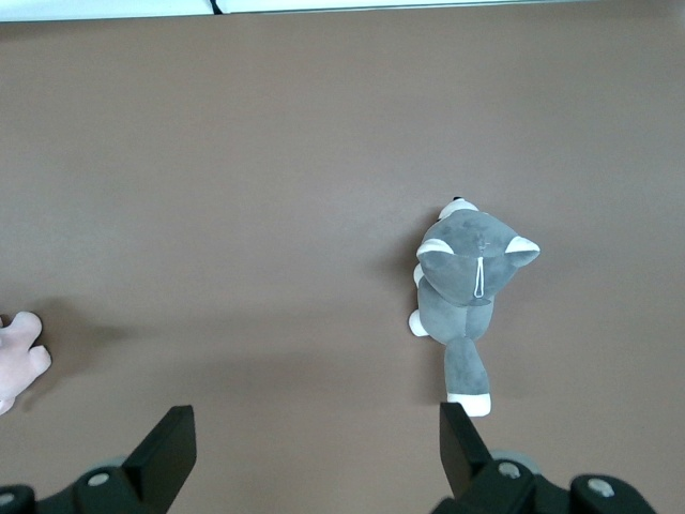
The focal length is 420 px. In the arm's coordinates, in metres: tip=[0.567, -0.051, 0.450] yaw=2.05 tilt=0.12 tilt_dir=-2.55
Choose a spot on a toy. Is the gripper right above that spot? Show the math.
Toy: at (469, 254)
Where the gripper would land: (339, 299)
Offset right in the picture ≈ 0.150 m
Offset up in the picture ≈ 0.063 m
Picture right, in the arm's axes = (cos(yaw), sin(yaw)) = (cos(2.05), sin(2.05)) = (-0.461, 0.887)
Picture up, in the arm's axes = (-sin(yaw), cos(yaw)) = (-0.887, -0.461)
Move = offset right × picture right + offset up × picture up = 0.150 × (-0.461, 0.887) + 0.063 × (-0.887, -0.461) = (-0.125, 0.104) m
Goal = tip + move = (0.567, -0.051) + (-0.125, 0.104) = (0.442, 0.053) m
Length of the move = √((-0.125)² + 0.104²) = 0.163 m
Lined up (within 0.02 m)? 0.163 ≥ 0.02, so no
